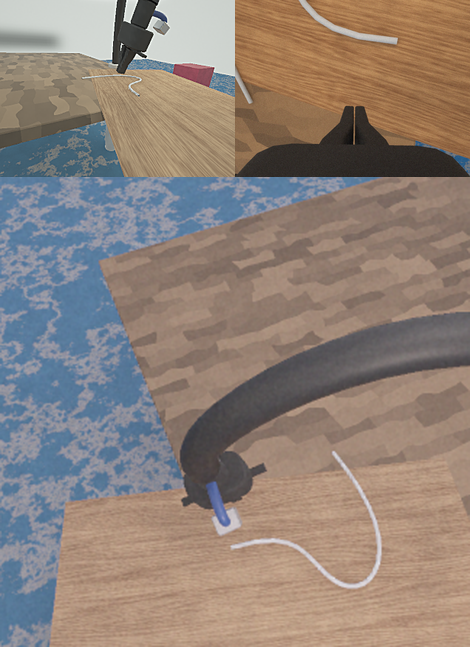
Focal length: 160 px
Find which of the spot at pixel column 315, row 71 and the spot at pixel column 303, row 113 lies farther from the camera. Return JSON.
Answer: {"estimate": "spot at pixel column 303, row 113"}
Estimate how far from the lens the spot at pixel column 404, row 45 is. Answer in inches. Return JSON.
Answer: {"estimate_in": 6.7}
Find which of the spot at pixel column 466, row 30 and the spot at pixel column 398, row 89 lies farther from the camera. Return JSON.
Answer: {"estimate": "spot at pixel column 398, row 89"}
Depth estimate for the spot at pixel column 401, row 0, please. Answer in inches. Return JSON.
Answer: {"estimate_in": 6.0}
For this image, is the spot at pixel column 342, row 18 less than 10 inches away from the camera? Return JSON.
Answer: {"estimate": true}
Estimate the true distance between the spot at pixel column 315, row 71 and the spot at pixel column 466, row 30. Answer in inches. Return JSON.
Answer: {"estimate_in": 6.7}
Straight-line distance, the spot at pixel column 401, row 0 to the spot at pixel column 404, row 45 (inches)? Return JSON.
Answer: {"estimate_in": 1.7}
